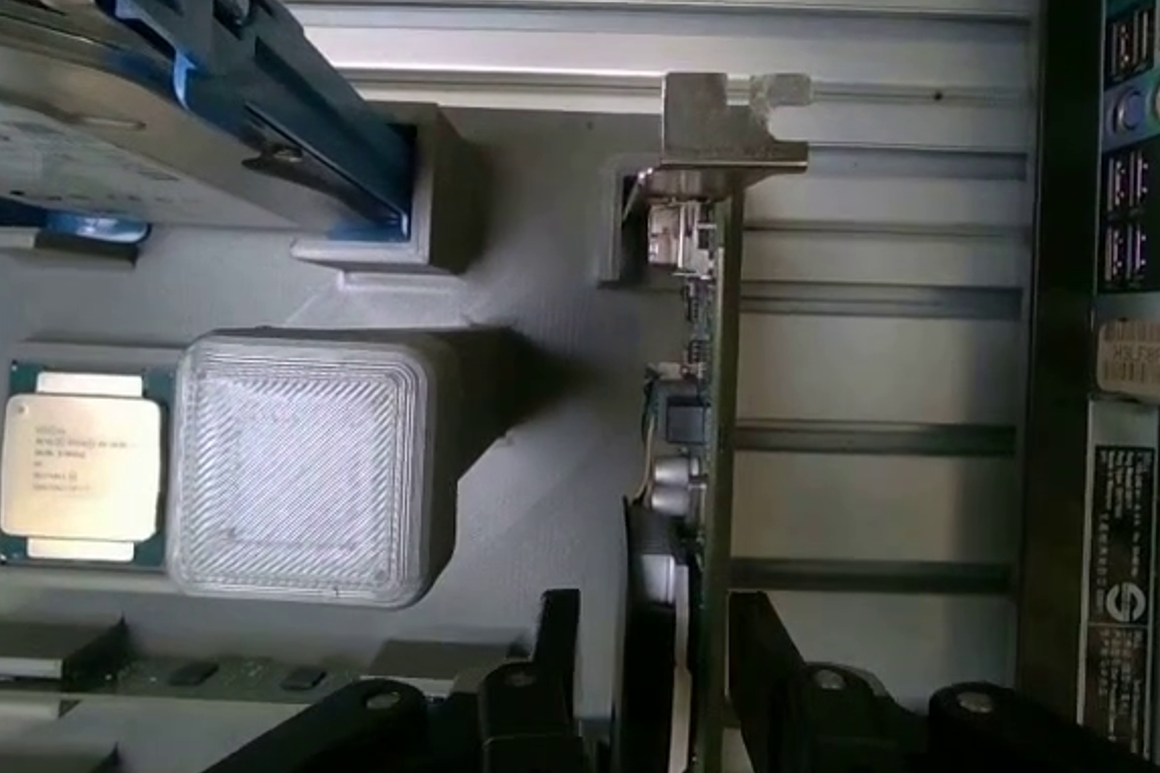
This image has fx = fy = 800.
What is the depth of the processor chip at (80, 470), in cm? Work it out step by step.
Physical span ≈ 3.7 cm
Opposite edges: (79, 538), (83, 396)
Span in the image = sqrt((83 - 79)^2 + (538 - 396)^2) = 142 px
Distance = focal length * physical span / span in the image = 800 * 3.7 / 142 = 20.8 cm
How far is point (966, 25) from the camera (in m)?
0.23
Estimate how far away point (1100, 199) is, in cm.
20.7
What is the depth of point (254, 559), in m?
0.08
